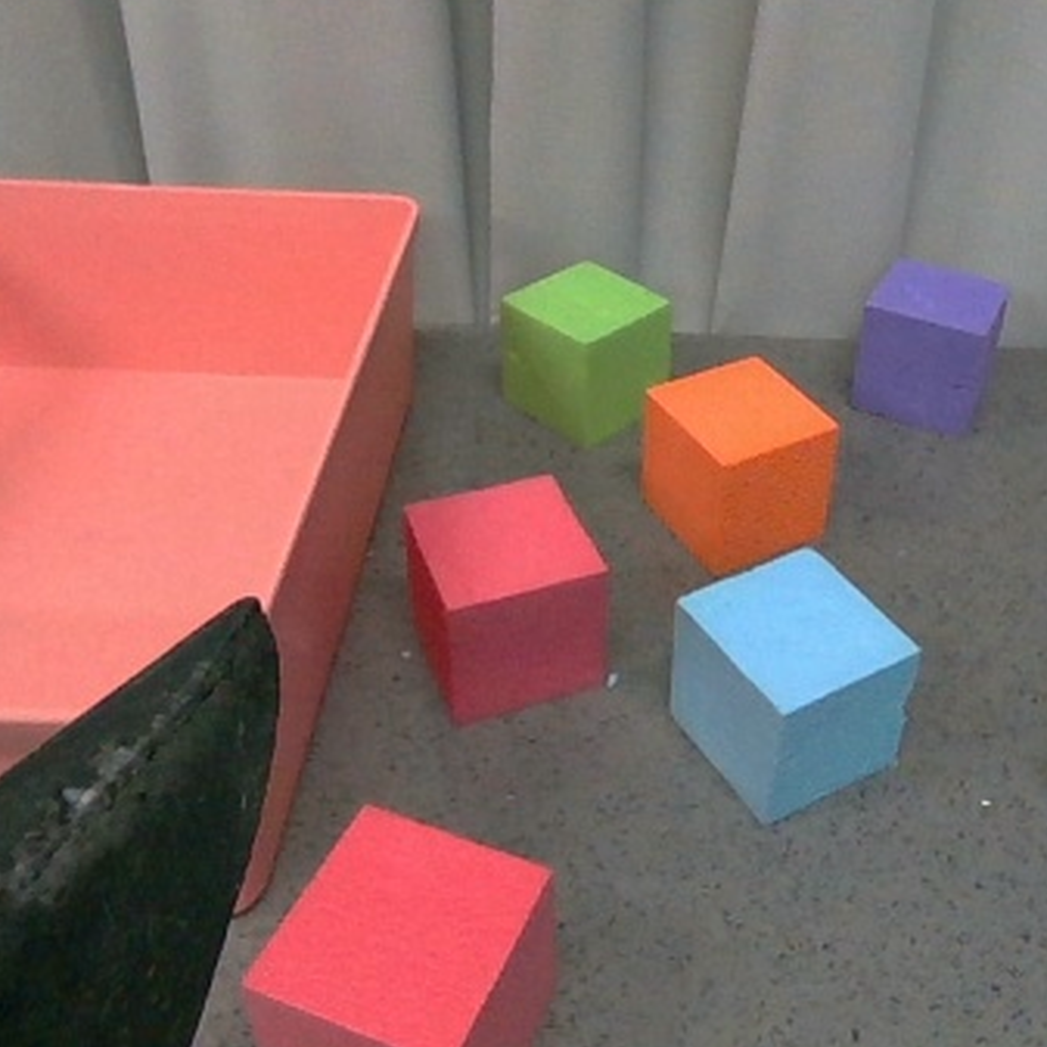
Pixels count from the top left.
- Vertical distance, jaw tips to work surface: 27.9 cm
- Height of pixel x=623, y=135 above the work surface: 11.9 cm
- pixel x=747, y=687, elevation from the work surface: 5.5 cm
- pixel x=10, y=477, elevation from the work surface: 0.0 cm
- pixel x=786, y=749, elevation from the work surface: 4.0 cm
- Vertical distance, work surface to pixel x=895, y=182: 10.4 cm
